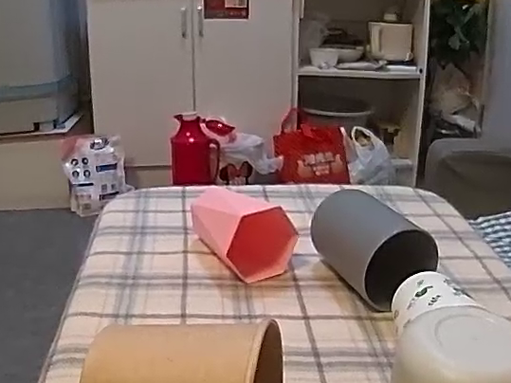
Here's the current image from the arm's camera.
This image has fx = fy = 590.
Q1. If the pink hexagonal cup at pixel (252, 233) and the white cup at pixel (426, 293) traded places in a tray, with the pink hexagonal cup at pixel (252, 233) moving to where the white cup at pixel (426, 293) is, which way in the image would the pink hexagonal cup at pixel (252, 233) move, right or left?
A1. right

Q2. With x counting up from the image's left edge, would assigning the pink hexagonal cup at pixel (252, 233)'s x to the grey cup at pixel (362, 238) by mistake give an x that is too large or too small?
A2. too small

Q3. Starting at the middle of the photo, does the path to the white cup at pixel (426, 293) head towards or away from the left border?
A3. away from

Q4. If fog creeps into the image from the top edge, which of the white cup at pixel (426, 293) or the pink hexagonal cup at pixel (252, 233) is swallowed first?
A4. the pink hexagonal cup

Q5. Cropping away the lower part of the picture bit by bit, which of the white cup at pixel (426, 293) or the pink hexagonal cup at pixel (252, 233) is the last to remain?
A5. the pink hexagonal cup

